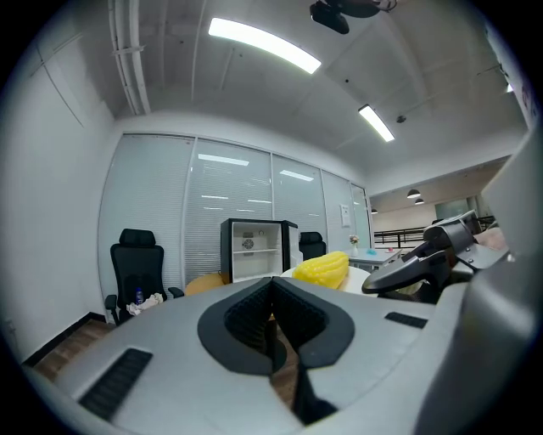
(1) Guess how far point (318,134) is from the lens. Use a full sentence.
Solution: From the lens, point (318,134) is about 2.53 m away.
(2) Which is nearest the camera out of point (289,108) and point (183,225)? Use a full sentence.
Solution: In the depth comparison of point (289,108) and point (183,225), the closer one is point (183,225).
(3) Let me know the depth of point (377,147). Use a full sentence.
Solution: From where the picture was taken, point (377,147) is about 2.66 m away.
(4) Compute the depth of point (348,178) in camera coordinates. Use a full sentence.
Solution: The image puts point (348,178) at a depth of 2.80 m.
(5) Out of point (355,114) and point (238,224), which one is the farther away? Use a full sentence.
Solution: In terms of distance to the camera, between point (355,114) and point (238,224) the larger belongs to point (355,114).
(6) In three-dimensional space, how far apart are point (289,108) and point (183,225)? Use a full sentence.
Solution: The vector from point (289,108) to point (183,225) has a length of 2.90 m.
